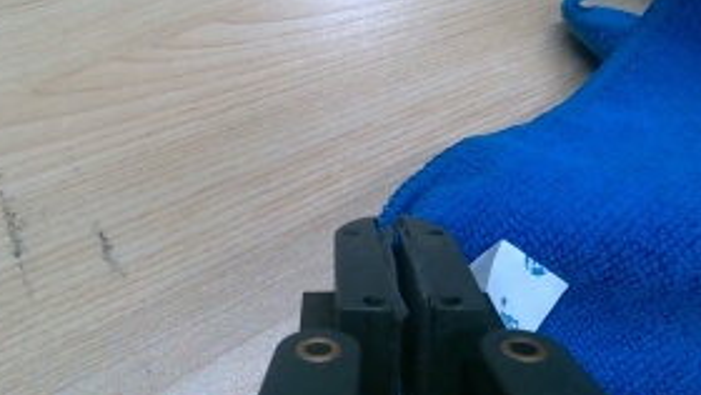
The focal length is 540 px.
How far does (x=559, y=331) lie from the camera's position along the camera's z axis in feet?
0.38

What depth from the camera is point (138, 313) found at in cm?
13.1

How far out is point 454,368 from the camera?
0.251 ft

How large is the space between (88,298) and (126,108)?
62 millimetres

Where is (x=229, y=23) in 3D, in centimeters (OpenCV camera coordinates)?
(-4.1, -5.9, 18.6)

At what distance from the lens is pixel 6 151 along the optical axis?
15.4 centimetres

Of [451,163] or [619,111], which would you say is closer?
[451,163]

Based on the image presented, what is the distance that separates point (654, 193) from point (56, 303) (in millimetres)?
154

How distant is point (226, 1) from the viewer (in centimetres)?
19.2

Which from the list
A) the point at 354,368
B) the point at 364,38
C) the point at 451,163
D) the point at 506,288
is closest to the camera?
the point at 354,368

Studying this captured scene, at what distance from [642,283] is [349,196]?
2.94 inches

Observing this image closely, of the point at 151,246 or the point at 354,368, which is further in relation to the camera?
the point at 151,246

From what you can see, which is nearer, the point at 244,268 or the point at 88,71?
the point at 244,268

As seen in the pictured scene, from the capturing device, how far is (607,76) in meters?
0.17

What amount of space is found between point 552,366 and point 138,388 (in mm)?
95

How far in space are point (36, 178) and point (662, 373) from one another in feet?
0.53

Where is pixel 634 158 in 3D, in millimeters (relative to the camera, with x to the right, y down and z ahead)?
(74, -10, 145)

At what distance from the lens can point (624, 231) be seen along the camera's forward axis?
120mm

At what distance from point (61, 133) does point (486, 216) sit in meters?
0.12

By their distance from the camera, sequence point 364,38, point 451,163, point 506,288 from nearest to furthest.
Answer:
point 506,288, point 451,163, point 364,38

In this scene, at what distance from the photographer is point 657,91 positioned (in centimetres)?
16.6

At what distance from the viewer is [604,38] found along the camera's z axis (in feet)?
0.59

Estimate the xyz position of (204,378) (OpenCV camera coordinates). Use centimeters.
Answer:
(-3.4, 4.3, 12.4)
